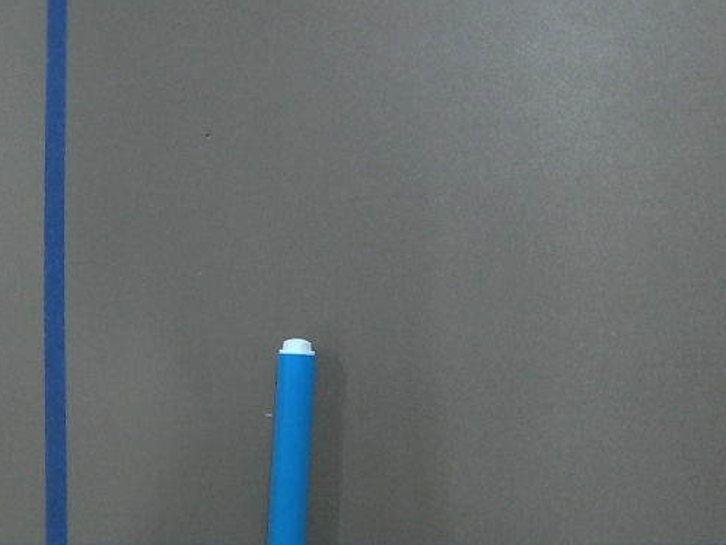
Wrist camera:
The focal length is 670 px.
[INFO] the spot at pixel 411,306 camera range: 289 millimetres.
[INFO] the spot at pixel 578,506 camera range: 275 millimetres.
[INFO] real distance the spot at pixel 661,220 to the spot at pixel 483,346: 89 millimetres.
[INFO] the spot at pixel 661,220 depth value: 284 millimetres.
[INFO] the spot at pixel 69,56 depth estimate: 316 millimetres.
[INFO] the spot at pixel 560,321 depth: 283 millimetres.
